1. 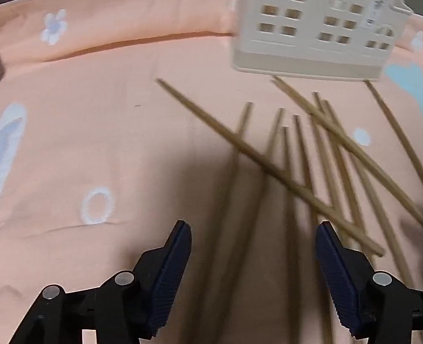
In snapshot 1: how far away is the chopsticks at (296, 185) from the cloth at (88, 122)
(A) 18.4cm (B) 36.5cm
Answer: (A) 18.4cm
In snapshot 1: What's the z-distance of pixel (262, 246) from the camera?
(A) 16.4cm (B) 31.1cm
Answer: (A) 16.4cm
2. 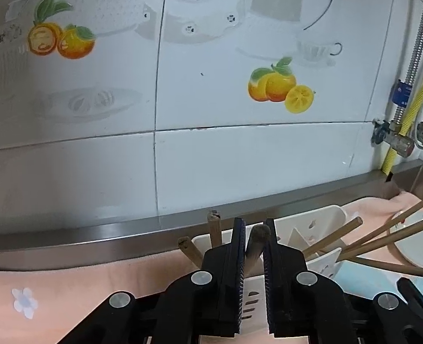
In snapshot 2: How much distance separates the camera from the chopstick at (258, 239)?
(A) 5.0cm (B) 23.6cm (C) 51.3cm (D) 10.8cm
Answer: (D) 10.8cm
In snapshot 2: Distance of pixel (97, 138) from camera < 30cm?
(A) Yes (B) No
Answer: (A) Yes
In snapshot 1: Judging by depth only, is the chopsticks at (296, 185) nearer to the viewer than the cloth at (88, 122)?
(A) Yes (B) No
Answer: (A) Yes
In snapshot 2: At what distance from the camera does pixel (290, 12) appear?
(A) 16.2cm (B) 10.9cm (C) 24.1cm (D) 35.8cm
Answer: (C) 24.1cm
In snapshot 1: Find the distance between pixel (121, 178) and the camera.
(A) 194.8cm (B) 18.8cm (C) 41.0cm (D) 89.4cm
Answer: (B) 18.8cm
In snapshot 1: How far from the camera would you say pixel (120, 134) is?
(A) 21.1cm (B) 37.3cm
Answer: (A) 21.1cm
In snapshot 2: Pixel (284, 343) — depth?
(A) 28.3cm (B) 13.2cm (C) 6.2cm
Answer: (A) 28.3cm
